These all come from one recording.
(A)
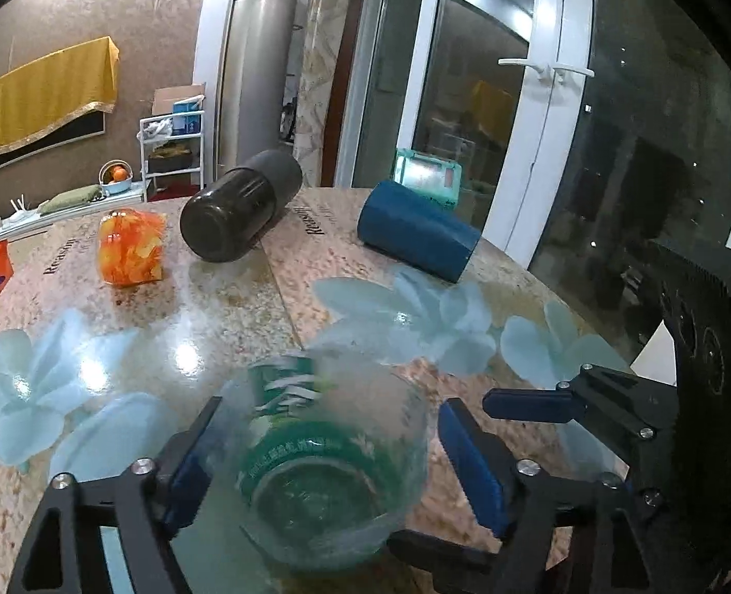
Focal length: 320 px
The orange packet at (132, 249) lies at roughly 196 mm from the camera.
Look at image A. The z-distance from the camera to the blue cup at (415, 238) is 305 mm.
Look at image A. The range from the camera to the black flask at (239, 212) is 256 mm.
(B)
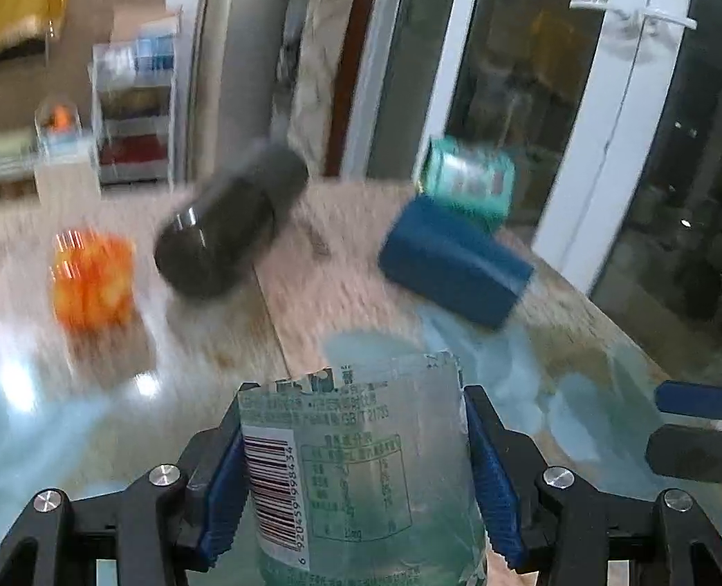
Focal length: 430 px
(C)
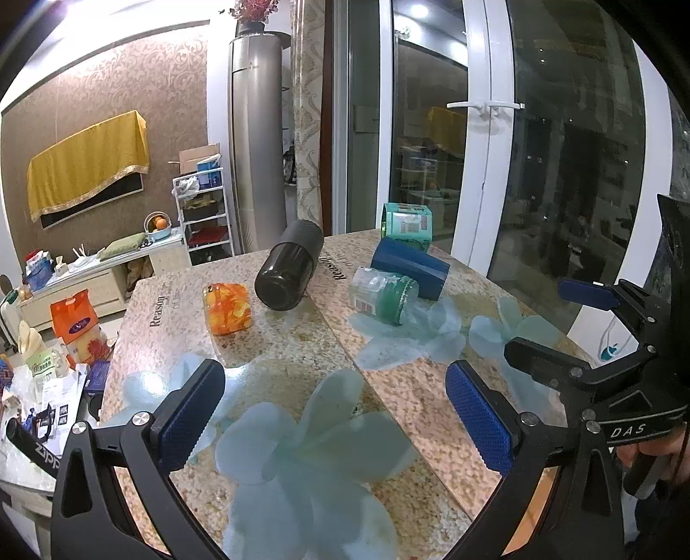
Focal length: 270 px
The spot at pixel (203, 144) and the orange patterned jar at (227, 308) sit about 1849 mm from each other.
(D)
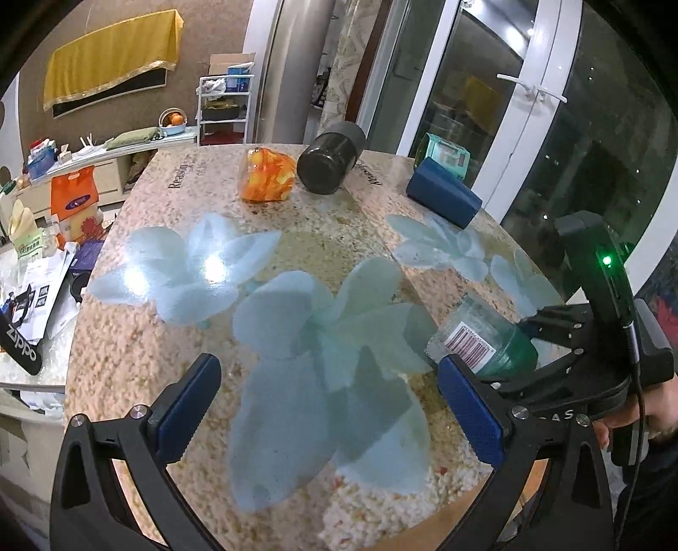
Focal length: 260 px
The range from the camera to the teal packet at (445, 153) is 421 mm.
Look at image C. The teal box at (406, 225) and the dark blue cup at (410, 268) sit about 129 mm from each other.
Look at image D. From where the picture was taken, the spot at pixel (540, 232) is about 681 mm away.
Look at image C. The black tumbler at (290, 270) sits 357 mm from the camera.
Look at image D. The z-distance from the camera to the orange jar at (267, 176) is 264 mm.
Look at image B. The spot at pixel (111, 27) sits 1327 mm from the camera.
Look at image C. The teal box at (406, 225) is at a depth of 474 mm.
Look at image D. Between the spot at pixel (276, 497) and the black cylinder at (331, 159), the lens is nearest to the spot at pixel (276, 497).
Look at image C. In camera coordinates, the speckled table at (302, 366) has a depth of 288 mm.
